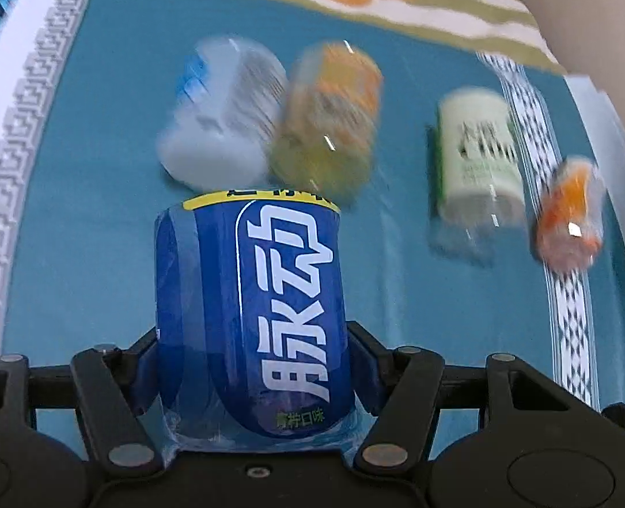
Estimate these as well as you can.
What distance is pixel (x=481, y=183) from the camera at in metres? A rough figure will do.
That's 0.25 metres.
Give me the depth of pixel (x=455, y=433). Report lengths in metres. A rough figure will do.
Close to 0.25 metres.
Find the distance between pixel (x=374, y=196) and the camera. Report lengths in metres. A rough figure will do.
Looks like 0.29 metres.
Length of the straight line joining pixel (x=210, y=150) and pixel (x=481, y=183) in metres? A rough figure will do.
Just about 0.16 metres.
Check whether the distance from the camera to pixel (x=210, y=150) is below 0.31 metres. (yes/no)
yes
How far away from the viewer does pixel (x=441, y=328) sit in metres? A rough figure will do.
Maybe 0.28 metres.
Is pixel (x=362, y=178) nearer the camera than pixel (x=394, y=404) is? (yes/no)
no
